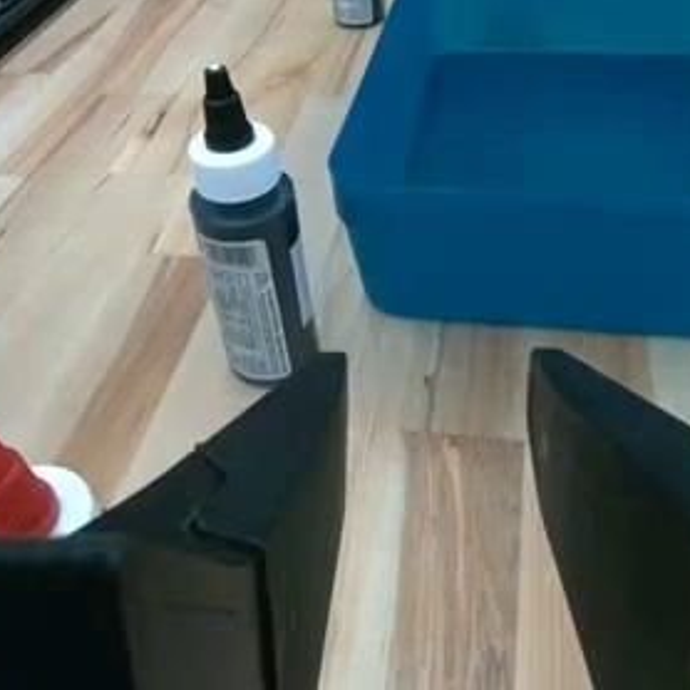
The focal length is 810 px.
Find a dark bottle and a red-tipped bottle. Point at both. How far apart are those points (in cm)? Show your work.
Dark bottle: at (241, 202), depth ≈ 25.2 cm
Red-tipped bottle: at (26, 502), depth ≈ 13.9 cm
Gap in the image plane ≈ 6.2 cm
Depth gap = 25.2 - 13.9 = 11.3 cm
Distance = √(gap in the image plane² + depth gap²) = √(6.2² + 11.3²) = 12.9 cm
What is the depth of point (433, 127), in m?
0.434
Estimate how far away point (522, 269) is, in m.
0.297
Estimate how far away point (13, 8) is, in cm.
57.6
